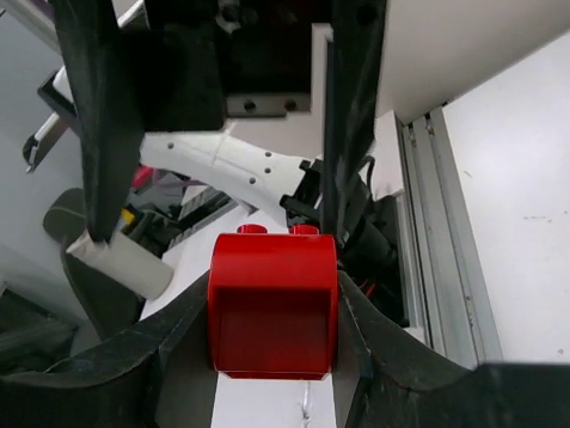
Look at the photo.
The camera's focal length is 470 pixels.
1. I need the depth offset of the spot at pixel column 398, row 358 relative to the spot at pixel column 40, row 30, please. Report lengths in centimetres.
-58.7
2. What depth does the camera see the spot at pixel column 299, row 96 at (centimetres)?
22.3
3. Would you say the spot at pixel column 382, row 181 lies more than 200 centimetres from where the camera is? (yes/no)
No.
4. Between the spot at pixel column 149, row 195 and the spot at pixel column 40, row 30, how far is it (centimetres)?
220.0
